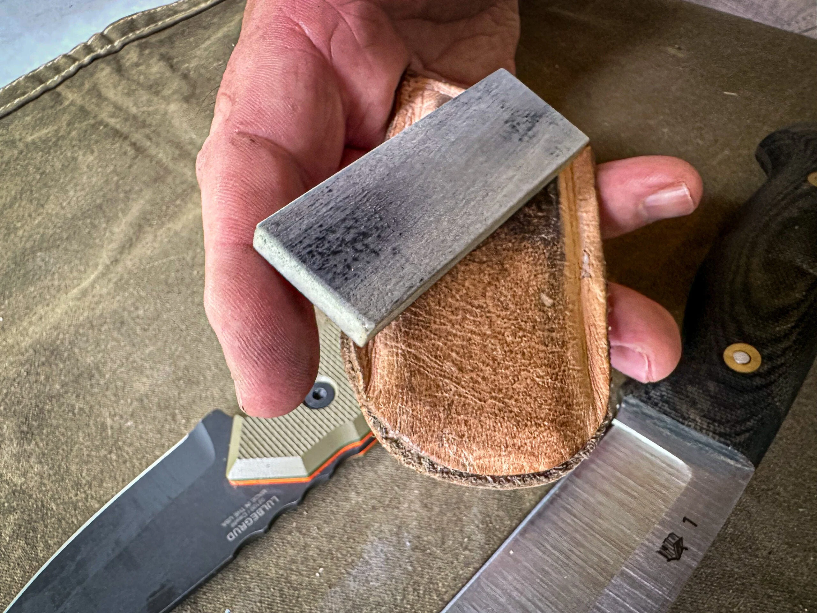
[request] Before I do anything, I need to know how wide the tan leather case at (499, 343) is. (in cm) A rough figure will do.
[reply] ~6 centimeters
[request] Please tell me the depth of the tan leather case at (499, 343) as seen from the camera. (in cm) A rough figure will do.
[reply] ~15 centimeters
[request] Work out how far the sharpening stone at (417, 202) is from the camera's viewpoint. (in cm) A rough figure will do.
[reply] ~15 centimeters
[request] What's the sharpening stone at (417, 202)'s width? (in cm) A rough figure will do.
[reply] ~3 centimeters
